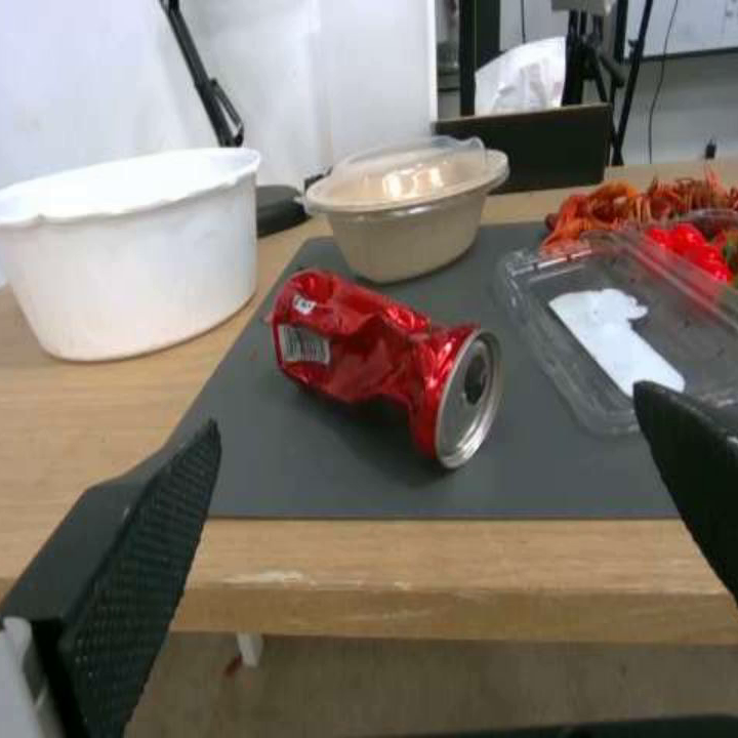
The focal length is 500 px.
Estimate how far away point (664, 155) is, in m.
2.61
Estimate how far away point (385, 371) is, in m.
0.24
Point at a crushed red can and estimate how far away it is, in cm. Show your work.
Location: (353, 344)
Edges: (280, 293), (494, 414)
Size in pixels = sqrt((494 - 280)**2 + (414 - 293)**2) = 246 px
Real size ~ 13.2 cm
Distance from the camera = focal length * real size / size in pixels = 500 * 13.2 / 246 = 26.8 cm
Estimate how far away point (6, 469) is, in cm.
28.4
